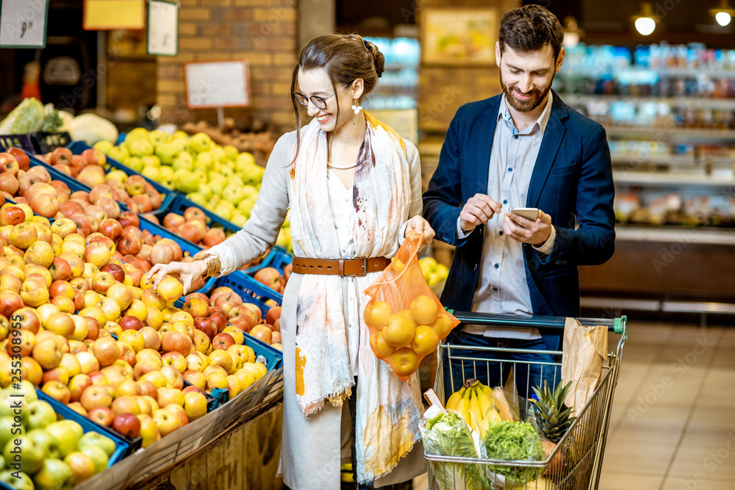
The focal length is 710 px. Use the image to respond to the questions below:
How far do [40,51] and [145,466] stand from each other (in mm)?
9845

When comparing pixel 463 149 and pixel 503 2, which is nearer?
pixel 463 149

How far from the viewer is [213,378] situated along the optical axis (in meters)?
2.06

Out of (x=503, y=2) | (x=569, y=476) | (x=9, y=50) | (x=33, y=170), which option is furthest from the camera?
(x=9, y=50)

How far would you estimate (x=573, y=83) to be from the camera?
7055 mm

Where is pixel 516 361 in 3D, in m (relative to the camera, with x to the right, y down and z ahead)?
(0.39, 0.31, 1.87)

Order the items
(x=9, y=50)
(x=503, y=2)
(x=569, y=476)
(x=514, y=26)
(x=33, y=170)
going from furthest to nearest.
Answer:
(x=9, y=50) > (x=503, y=2) > (x=33, y=170) > (x=514, y=26) > (x=569, y=476)

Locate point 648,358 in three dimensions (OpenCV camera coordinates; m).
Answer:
(2.08, 0.84, 5.29)

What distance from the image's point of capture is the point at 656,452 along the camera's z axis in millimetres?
3742

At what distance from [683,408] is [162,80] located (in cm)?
406

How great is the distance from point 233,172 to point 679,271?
421 cm

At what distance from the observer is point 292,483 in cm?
207

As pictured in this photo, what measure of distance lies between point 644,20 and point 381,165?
6.01m

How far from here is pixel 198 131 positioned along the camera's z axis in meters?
4.34

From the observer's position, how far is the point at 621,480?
3.44 m

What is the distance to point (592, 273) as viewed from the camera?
6.33m

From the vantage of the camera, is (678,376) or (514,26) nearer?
(514,26)

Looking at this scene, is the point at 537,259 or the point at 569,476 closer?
the point at 569,476

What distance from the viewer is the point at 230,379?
6.86 feet

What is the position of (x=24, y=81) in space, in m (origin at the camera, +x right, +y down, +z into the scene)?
(-4.60, -2.20, 9.58)

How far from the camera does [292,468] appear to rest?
81.2 inches

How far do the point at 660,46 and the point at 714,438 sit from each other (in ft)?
14.0

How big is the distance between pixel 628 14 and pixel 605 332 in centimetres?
643
